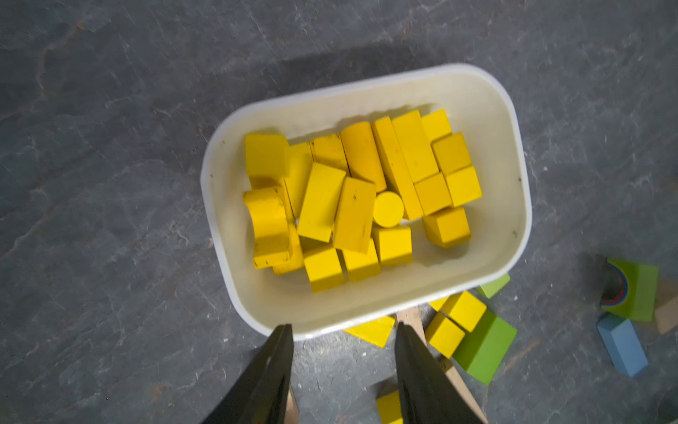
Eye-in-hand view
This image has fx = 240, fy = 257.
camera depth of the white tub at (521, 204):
7.7 in
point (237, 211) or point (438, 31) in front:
Point (237, 211)
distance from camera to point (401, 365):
3.4 in
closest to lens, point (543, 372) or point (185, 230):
Point (185, 230)
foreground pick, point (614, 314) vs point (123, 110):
Point (123, 110)
